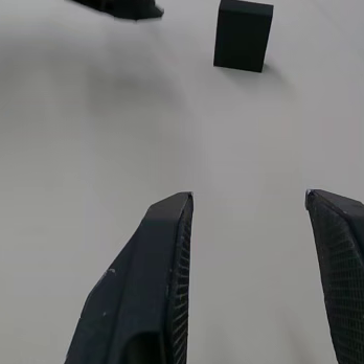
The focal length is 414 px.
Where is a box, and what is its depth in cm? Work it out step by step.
Location: (242, 34)
Edge pixels: (237, 69), (247, 1)
Size in pixels = √((247 − 237)² + (69 − 1)²) = 69 px
Real size ≈ 5.7 cm
Distance = focal length × real size ÷ size in pixels = 414 × 5.7 ÷ 69 = 34.2 cm
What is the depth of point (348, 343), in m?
0.073
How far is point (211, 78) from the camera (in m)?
0.351
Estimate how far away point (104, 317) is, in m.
0.061
